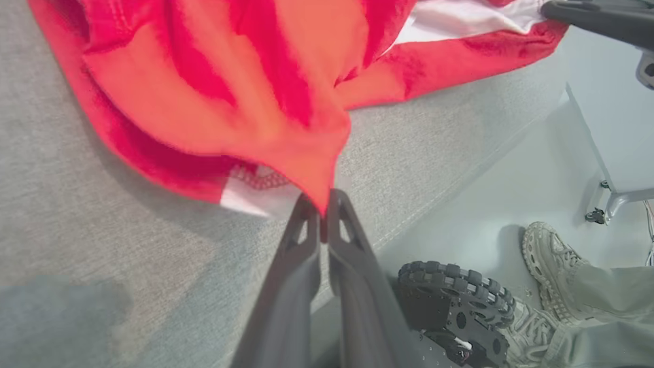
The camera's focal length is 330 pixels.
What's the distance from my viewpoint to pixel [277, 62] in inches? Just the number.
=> 5.7
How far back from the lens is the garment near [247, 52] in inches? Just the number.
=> 5.8
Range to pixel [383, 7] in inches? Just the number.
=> 7.1
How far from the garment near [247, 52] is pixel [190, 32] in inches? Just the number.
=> 1.1
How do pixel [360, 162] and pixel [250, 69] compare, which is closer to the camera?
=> pixel [250, 69]
